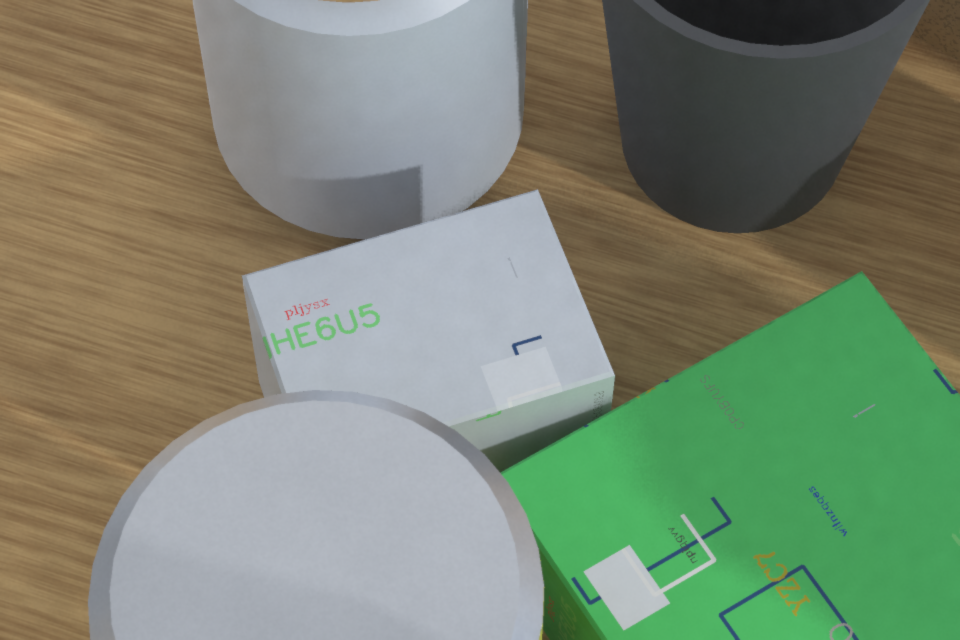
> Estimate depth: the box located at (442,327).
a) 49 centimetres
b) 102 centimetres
a)
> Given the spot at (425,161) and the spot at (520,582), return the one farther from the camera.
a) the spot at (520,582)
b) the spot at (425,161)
b)
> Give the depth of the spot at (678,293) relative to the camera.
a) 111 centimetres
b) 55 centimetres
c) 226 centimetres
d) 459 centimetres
b)
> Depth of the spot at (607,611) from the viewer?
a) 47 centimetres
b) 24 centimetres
a)
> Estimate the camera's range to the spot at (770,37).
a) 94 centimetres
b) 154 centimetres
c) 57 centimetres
c)
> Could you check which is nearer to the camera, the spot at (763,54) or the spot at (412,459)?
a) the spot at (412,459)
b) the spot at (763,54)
a)
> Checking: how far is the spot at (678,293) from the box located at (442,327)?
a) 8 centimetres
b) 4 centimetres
a)
